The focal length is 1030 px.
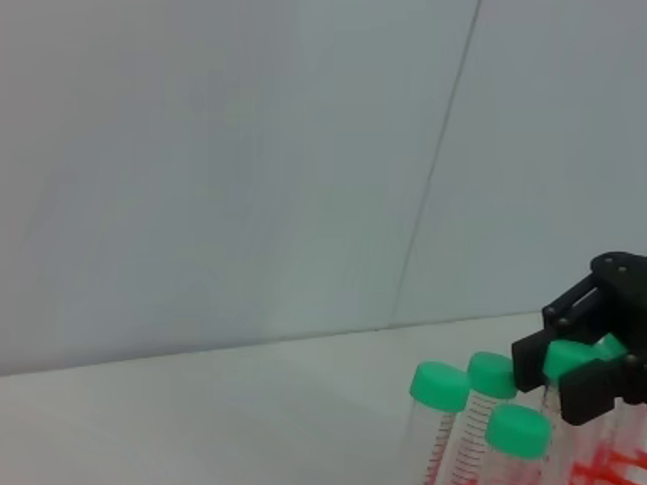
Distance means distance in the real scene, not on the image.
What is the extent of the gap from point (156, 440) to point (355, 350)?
0.22 m

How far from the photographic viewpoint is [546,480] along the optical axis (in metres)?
0.37

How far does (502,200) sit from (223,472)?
15.52 inches

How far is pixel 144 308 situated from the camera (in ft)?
2.00

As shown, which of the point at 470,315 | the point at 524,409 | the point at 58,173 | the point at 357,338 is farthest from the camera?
the point at 470,315

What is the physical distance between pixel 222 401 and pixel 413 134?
0.24 metres

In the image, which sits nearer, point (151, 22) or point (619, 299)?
point (619, 299)

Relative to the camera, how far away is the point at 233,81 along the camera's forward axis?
59.1 cm

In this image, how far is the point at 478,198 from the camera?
31.16 inches

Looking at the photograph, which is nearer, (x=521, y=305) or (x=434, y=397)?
(x=434, y=397)

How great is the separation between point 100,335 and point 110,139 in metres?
0.12

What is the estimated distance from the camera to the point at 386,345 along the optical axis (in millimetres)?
732

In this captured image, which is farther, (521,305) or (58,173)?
(521,305)

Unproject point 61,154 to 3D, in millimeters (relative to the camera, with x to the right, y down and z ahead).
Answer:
(-135, -45, 534)

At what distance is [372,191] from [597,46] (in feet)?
0.81

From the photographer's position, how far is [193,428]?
53.9cm

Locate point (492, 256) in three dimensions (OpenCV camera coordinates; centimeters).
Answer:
(13.7, 1.1, 83.3)

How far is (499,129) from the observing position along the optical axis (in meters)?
0.78

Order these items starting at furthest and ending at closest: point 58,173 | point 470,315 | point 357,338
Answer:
1. point 470,315
2. point 357,338
3. point 58,173

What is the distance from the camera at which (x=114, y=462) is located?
48.7 cm

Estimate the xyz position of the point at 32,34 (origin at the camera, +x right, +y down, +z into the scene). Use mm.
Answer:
(-139, -100, 500)

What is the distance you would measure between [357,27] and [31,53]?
21.6 cm

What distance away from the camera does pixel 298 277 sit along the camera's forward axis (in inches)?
27.13
